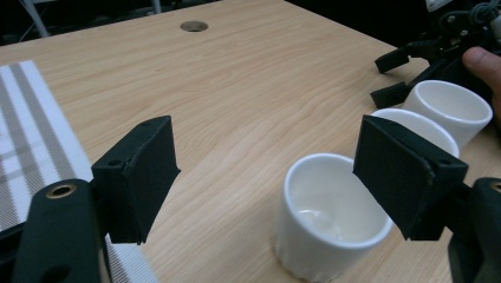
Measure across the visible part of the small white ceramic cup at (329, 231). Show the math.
Actual size ≈ 6.3 cm
Endpoints: (290, 170), (351, 265)
Apparent size = √((351 − 290)² + (265 − 170)²) = 113 px
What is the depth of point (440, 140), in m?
0.20
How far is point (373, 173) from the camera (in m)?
0.10
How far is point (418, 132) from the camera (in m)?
0.21
